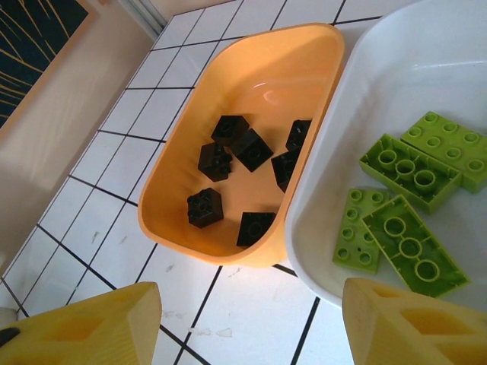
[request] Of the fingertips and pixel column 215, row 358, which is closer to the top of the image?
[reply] The fingertips.
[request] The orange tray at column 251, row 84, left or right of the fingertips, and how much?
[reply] 0.007 meters to the right.
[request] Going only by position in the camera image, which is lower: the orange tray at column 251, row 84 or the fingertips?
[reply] The fingertips.
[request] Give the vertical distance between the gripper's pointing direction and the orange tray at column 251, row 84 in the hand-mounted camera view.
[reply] 0.019 meters up.
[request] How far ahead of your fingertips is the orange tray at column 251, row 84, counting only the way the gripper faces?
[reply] Approximately 0.326 meters.
